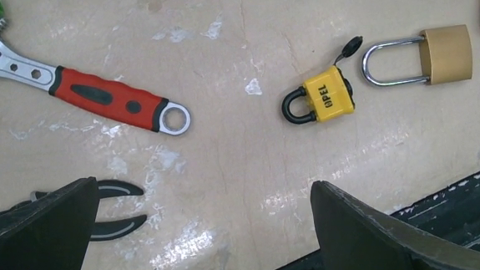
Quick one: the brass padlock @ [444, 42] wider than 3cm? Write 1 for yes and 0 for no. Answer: 1
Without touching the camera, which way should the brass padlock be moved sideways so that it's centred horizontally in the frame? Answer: Left.
